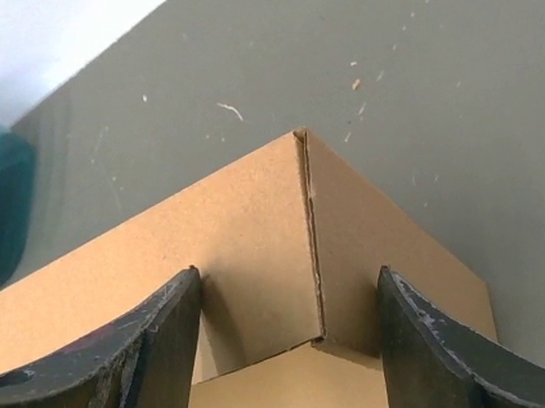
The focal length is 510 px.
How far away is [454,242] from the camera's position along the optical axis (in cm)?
28.4

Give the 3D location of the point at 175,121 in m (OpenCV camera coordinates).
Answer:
(-0.091, -0.078, 0.489)

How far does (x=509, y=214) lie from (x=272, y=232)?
0.611 feet

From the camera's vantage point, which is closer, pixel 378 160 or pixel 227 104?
pixel 378 160

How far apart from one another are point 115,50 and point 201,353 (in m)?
0.544

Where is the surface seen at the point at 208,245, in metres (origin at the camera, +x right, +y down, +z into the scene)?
(-0.019, 0.012, 0.150)

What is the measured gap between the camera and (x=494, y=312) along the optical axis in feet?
0.849

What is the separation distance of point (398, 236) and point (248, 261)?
66mm

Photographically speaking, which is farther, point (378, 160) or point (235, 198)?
point (378, 160)

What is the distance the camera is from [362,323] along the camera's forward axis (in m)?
0.140

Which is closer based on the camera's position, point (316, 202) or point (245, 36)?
point (316, 202)

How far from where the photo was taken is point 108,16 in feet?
2.041

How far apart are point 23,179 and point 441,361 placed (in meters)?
0.658

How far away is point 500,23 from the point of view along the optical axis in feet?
1.013

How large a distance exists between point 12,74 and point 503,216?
2.136ft

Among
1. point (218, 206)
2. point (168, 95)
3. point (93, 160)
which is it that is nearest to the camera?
point (218, 206)

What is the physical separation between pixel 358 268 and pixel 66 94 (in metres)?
0.599

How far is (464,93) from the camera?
309 millimetres

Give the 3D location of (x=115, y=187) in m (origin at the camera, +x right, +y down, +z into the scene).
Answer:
(-0.157, -0.016, 0.517)

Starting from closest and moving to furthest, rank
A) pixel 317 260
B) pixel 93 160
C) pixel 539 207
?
pixel 317 260
pixel 539 207
pixel 93 160

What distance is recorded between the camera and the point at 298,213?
133 mm

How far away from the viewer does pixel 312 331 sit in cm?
12.3

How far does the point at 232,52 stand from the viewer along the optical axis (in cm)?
46.8
